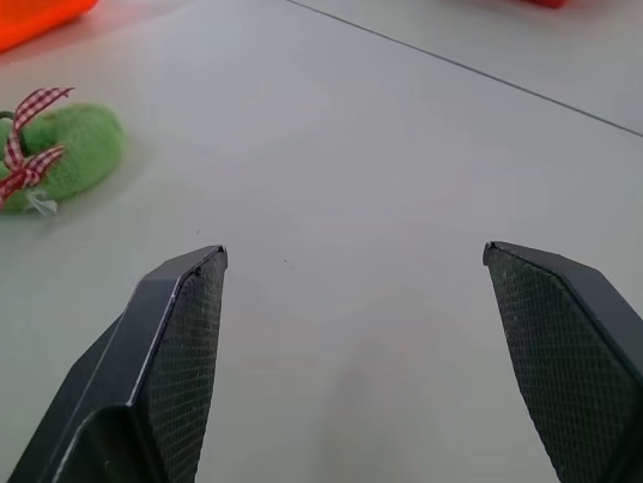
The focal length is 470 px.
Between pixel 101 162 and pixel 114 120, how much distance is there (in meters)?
0.02

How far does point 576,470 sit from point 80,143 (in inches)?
7.55

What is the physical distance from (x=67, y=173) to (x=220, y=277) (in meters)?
0.12

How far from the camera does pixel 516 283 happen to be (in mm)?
90

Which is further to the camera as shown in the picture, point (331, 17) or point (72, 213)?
point (331, 17)

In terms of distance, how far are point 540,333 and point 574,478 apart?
0.84 inches

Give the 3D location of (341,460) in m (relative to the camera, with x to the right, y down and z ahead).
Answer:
(0.005, 0.053, 0.115)

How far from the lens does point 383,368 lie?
0.13 m

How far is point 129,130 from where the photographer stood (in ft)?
0.74

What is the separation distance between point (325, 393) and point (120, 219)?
10.9 cm

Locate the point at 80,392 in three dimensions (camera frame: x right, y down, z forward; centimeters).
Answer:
(-3.0, 1.9, 5.8)

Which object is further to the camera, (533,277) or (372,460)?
(372,460)

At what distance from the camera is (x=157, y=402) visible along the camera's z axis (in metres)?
0.06

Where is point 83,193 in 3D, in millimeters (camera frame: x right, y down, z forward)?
(-99, -20, 194)

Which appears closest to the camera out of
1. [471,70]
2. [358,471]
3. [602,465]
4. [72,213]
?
[602,465]

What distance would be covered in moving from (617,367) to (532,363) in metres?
0.02

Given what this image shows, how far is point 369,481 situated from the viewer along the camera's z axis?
0.11 metres

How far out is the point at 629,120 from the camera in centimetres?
24.1

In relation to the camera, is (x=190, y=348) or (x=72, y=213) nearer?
(x=190, y=348)

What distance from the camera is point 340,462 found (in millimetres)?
115

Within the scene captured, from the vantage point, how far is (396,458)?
115 millimetres

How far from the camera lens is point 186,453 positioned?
0.230 ft

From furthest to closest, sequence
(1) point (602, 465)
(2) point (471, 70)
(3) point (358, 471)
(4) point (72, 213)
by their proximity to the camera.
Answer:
(2) point (471, 70) > (4) point (72, 213) > (3) point (358, 471) > (1) point (602, 465)
